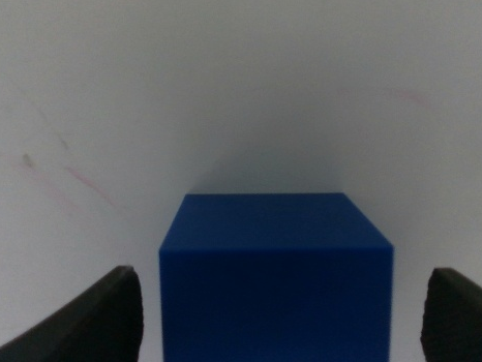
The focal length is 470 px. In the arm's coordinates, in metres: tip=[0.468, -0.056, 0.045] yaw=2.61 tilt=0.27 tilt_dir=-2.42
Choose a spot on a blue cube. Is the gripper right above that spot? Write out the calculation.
Blue cube: at (275, 274)
Going straight down, the gripper lands at: (281, 304)
Gap right in the image ≈ -0.004 m
Gap up in the image ≈ 0.013 m
Image right, in the arm's axes = (cos(yaw), sin(yaw)) = (cos(2.61), sin(2.61)) = (-0.862, 0.507)
Image up, in the arm's axes = (-sin(yaw), cos(yaw)) = (-0.507, -0.862)
Move = gap right × image right + gap up × image up = -0.004 × (-0.862, 0.507) + 0.013 × (-0.507, -0.862) = (-0.003, -0.013) m
Goal = tip + move = (0.468, -0.056) + (-0.003, -0.013) = (0.465, -0.069) m
Distance to move = √((-0.003)² + (-0.013)²) = 0.013 m
Lined up (within 0.02 m)? 0.013 < 0.02, so yes
